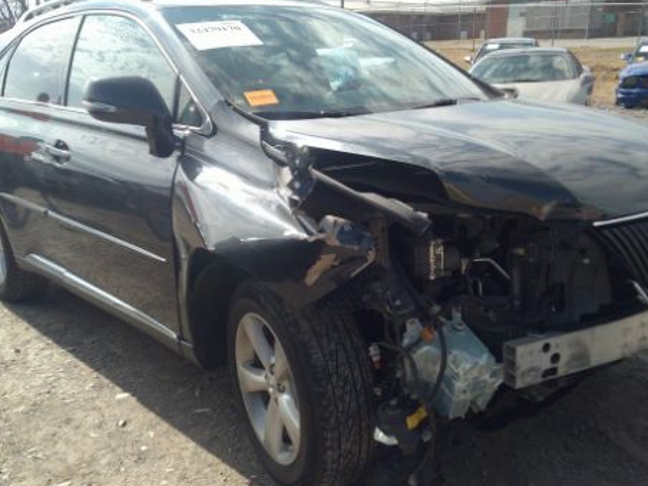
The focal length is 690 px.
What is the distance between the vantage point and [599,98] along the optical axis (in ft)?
59.0

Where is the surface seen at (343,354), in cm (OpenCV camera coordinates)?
(6, 36, 221)

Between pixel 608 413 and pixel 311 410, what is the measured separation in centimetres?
156

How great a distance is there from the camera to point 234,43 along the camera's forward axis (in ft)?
9.93

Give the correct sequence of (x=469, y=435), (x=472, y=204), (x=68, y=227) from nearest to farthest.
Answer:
(x=472, y=204) → (x=469, y=435) → (x=68, y=227)

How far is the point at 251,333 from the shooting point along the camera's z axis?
2.56 metres

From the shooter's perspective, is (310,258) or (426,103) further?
(426,103)

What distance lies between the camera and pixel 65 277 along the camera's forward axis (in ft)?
12.6

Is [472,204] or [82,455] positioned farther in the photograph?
[82,455]

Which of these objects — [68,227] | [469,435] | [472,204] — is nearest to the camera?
[472,204]

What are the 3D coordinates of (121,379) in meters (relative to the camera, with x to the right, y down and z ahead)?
(-1.08, 0.72, 3.68)

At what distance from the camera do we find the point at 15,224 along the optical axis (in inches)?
167

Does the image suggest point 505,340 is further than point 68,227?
No

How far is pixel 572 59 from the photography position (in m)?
11.3

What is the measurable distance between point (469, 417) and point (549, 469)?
0.48 metres

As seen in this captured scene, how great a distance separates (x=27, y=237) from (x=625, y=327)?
3.36 metres

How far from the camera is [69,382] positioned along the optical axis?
12.1 feet

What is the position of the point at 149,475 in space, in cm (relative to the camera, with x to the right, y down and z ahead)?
(-71, 95, 283)

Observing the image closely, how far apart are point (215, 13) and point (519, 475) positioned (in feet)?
8.01

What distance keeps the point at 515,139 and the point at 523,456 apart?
1290 millimetres

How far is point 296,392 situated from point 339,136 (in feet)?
2.89

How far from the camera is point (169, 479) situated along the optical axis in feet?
9.15

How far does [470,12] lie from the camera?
1504 inches
